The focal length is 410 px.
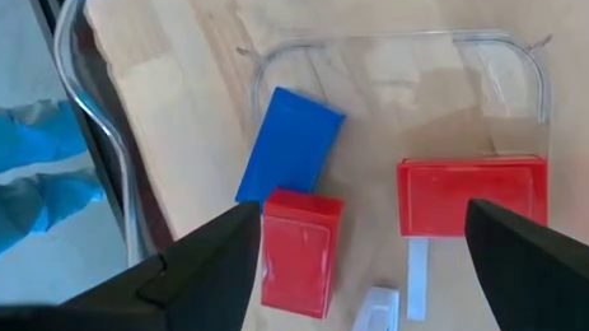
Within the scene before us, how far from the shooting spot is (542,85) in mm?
174

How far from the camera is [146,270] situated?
71 millimetres

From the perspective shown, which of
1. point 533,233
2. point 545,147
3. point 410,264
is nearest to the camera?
point 533,233

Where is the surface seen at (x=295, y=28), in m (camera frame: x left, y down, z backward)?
(-0.001, -0.070, -0.209)

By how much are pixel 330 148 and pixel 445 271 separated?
8.4cm

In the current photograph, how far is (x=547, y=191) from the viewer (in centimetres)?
18.0

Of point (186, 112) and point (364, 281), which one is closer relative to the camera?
point (364, 281)

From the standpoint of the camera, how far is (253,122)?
0.738ft

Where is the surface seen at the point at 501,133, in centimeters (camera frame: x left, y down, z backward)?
(-9.6, -1.5, -18.3)

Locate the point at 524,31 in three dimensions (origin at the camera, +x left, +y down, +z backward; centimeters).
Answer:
(-10.2, -6.0, -17.2)

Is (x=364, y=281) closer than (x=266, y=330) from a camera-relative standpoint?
Yes

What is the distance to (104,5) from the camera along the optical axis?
9.69 inches

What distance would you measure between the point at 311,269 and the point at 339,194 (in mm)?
42

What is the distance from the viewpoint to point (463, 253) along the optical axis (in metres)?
0.197

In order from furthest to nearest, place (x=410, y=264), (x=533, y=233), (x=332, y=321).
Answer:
(x=332, y=321), (x=410, y=264), (x=533, y=233)

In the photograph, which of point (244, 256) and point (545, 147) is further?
point (545, 147)

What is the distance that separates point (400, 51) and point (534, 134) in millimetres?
73

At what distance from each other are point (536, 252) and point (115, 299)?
0.233ft

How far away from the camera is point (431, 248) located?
0.664 feet

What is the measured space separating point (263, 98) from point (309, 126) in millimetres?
36

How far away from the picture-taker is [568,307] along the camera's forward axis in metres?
0.066

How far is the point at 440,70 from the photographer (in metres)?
0.188

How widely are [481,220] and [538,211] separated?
0.091m
